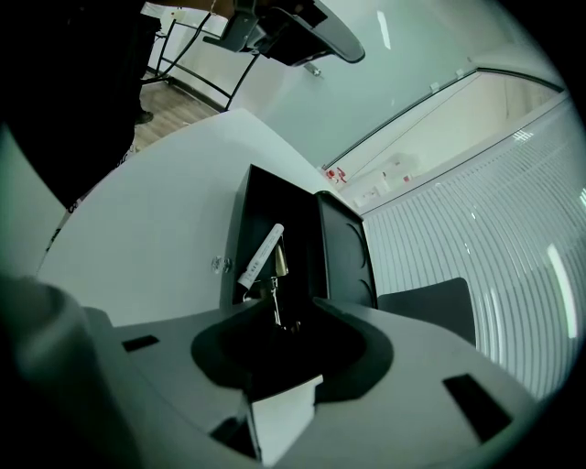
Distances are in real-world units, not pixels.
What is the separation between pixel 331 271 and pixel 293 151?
0.353 meters

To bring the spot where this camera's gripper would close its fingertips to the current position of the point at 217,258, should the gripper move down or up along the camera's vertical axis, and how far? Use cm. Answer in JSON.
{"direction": "up", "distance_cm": 2.1}

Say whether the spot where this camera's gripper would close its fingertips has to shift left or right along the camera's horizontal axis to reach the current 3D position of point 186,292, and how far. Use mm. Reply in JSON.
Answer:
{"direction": "left", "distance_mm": 100}

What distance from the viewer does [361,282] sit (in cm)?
20.3

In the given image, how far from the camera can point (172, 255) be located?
0.118 m

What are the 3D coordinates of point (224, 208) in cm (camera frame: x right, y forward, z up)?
(-9.1, 17.7, 3.1)

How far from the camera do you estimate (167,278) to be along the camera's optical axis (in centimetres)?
10.6

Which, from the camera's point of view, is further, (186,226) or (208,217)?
(208,217)

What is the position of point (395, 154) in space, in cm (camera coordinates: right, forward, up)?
(117.7, 123.4, 87.6)

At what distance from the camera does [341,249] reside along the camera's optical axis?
199 millimetres

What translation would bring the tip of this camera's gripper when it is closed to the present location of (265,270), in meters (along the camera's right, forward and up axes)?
(-0.026, 0.063, 0.003)

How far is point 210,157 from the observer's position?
18.6 cm

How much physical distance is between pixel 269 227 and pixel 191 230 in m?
0.105

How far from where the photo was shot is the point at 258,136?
0.949ft

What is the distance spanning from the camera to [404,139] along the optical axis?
1.065m

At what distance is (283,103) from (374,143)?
988mm

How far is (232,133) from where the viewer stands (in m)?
0.236

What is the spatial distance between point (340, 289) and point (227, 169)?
0.242 meters

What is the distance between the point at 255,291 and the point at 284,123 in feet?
5.108

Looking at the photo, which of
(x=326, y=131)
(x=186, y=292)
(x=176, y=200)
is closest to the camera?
(x=186, y=292)

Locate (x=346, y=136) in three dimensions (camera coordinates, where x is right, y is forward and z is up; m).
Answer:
(0.523, 1.112, 0.896)

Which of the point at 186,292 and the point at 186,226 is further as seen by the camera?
the point at 186,226

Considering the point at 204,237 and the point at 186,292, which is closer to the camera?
the point at 186,292

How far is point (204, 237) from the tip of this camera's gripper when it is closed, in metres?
0.113

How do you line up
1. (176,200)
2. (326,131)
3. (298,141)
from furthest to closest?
(298,141)
(326,131)
(176,200)

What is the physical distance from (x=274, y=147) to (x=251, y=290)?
1.068 ft

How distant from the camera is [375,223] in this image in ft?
1.671
